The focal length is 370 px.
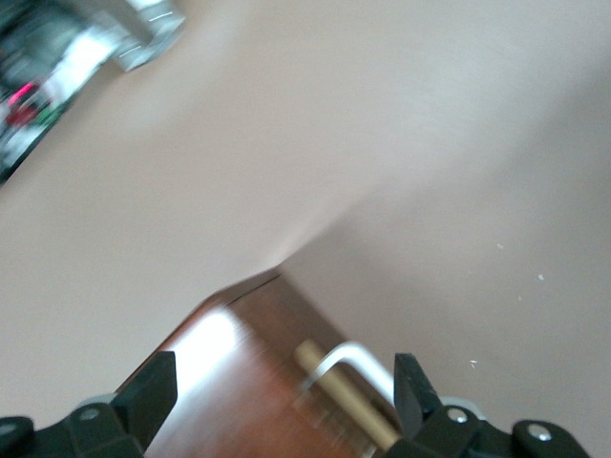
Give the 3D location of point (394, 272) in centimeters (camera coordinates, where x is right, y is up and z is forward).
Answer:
(10.0, -4.6, 42.9)

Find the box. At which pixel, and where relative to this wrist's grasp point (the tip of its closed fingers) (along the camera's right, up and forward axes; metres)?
(240,383), offset (-0.033, -0.033, 0.069)

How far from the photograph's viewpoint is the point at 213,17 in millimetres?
457

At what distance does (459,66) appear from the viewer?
1.362 feet

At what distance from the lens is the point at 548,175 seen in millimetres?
403

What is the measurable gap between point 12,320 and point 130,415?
20.92 inches

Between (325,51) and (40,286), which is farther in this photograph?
(40,286)

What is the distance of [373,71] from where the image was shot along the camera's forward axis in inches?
16.90

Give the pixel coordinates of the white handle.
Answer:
(358,356)

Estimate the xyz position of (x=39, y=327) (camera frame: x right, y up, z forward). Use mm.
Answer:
(-367, -129, 500)

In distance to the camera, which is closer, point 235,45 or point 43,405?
point 235,45

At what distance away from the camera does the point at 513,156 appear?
0.408 meters

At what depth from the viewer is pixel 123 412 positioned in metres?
0.113

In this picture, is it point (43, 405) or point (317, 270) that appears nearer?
point (317, 270)

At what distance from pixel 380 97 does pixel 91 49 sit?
36.4 cm

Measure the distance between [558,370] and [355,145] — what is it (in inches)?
13.31

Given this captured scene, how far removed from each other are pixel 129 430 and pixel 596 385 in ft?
1.565

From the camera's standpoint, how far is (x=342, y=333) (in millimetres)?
439

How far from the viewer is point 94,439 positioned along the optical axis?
93 mm
